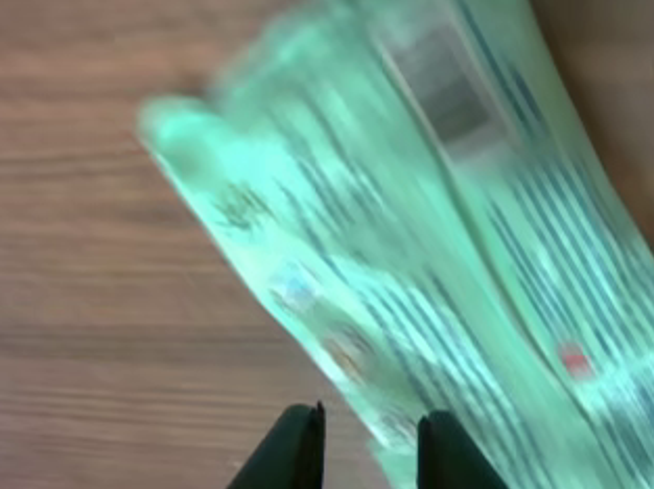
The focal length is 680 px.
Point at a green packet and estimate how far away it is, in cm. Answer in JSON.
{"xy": [379, 164], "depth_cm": 13.7}
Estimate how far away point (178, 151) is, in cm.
15.4
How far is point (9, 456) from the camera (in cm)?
20.3
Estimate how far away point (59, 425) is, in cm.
19.4
